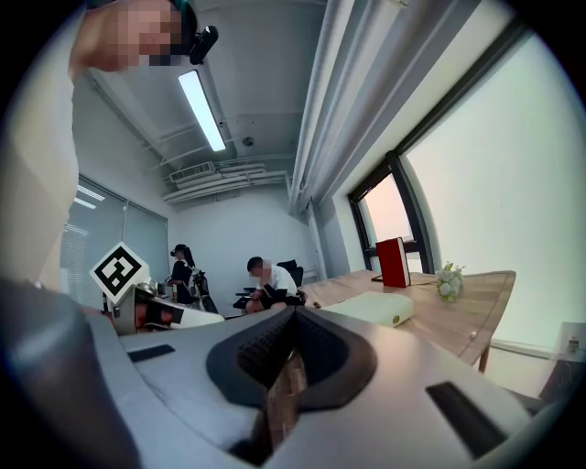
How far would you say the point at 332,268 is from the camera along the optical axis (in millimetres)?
2418

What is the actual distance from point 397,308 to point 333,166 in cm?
171.6

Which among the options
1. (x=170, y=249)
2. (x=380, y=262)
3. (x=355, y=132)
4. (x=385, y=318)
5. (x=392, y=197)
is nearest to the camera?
(x=385, y=318)

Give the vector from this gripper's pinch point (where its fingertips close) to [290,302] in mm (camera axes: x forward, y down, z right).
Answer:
(1314, 667, -42)

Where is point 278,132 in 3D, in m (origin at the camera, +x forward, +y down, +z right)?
(2.262, -1.989, -0.313)

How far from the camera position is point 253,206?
2904 mm

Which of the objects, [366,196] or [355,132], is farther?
[366,196]

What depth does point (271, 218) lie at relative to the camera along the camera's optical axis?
9.474ft

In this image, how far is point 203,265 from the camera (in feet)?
8.433

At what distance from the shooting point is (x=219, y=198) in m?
2.884

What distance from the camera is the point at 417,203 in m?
0.944

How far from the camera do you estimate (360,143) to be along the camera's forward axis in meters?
1.104

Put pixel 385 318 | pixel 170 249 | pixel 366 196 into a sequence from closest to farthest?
1. pixel 385 318
2. pixel 366 196
3. pixel 170 249

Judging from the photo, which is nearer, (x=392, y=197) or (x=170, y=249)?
(x=392, y=197)

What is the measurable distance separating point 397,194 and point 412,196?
23.5 cm

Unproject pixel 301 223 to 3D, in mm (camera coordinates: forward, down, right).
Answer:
(2921, -268, 138)

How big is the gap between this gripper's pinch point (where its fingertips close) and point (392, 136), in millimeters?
1401

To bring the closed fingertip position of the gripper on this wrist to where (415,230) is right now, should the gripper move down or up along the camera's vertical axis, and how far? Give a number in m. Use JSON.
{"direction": "up", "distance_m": 0.106}

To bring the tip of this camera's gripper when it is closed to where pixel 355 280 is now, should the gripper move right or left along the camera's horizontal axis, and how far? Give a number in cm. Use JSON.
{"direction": "right", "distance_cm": 51.7}

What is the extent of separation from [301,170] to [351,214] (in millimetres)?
949

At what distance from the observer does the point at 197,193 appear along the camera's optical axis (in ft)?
8.250

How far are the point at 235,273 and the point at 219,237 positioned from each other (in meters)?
0.833

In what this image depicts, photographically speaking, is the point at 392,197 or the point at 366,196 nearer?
the point at 392,197

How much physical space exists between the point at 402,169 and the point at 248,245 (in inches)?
106.64

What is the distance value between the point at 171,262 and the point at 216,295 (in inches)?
51.93

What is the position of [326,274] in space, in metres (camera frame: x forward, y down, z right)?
(2.378, 0.671, 0.554)

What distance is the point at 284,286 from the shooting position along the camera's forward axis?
1459 millimetres
